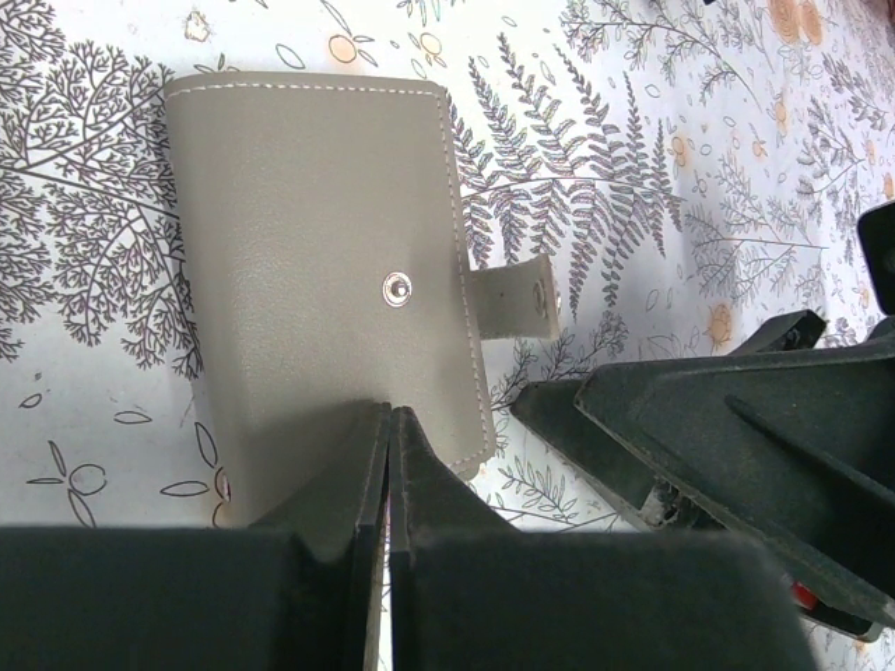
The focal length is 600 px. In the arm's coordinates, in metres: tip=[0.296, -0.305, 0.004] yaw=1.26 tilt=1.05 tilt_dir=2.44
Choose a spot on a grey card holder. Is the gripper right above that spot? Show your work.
Grey card holder: pixel (340, 294)
Spot straight below the gripper: (358, 414)
Offset right in the picture ≈ -0.015 m
Offset up in the picture ≈ 0.029 m
Picture right, in the arm's axes = (cos(yaw), sin(yaw)) = (cos(1.26), sin(1.26)) = (0.306, 0.952)
Picture up, in the arm's axes = (-sin(yaw), cos(yaw)) = (-0.952, 0.306)
Move = offset right × picture right + offset up × picture up = -0.015 × (0.306, 0.952) + 0.029 × (-0.952, 0.306) = (-0.032, -0.005) m
Goal = tip + move = (0.296, -0.305) + (-0.032, -0.005) = (0.264, -0.310) m
Distance to move = √((-0.032)² + (-0.005)²) = 0.032 m
Lined up (within 0.02 m)? 0.032 ≥ 0.02, so no
